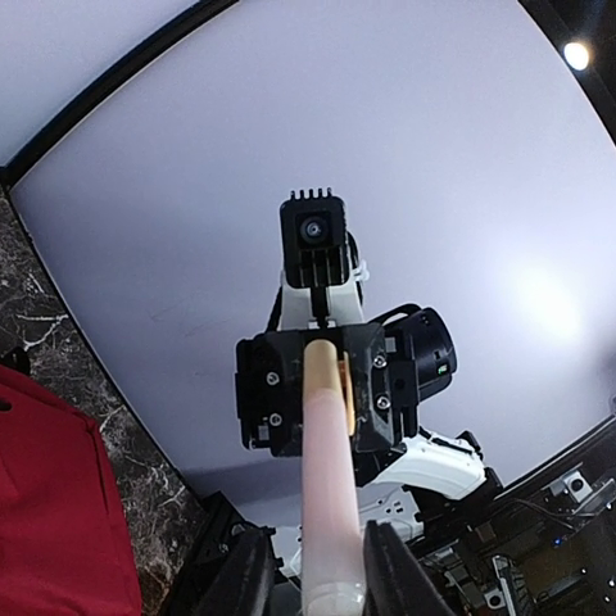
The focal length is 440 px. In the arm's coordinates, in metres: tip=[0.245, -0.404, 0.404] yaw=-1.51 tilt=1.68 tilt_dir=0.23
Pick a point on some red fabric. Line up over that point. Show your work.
Red fabric: pixel (19, 526)
Spot straight below the gripper: (320, 543)
Error right in the image ≈ -0.004 m
Error up in the image ≈ 0.155 m
Image right, in the arm's axes = (cos(yaw), sin(yaw)) = (cos(-1.51), sin(-1.51)) = (0.061, -0.998)
Image up, in the arm's axes = (-sin(yaw), cos(yaw)) = (0.998, 0.061)
Move = error right · image right + error up · image up = -0.004 · (0.061, -0.998) + 0.155 · (0.998, 0.061) = (0.154, 0.013) m
New position = tip + move = (0.245, -0.404) + (0.154, 0.013) = (0.399, -0.391) m
Distance to move = √(0.154² + 0.013²) = 0.155 m
Already lined up (within 0.02 m)? 0.155 ≥ 0.02, so no
